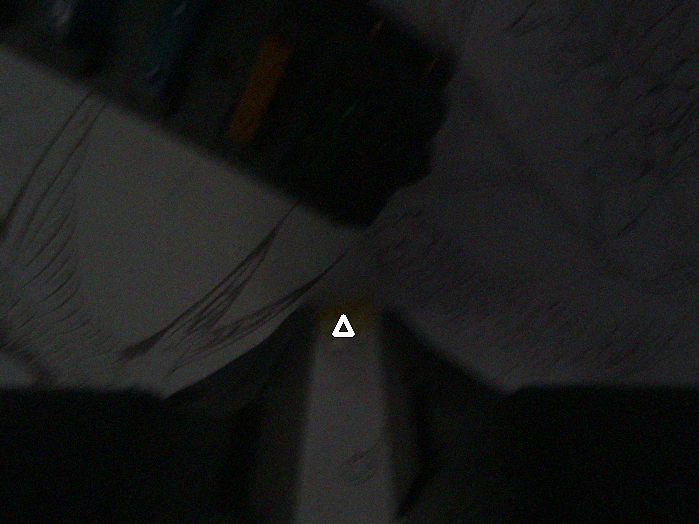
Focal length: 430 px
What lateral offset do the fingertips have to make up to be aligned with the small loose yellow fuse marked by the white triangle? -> 0.2 centimetres to the right.
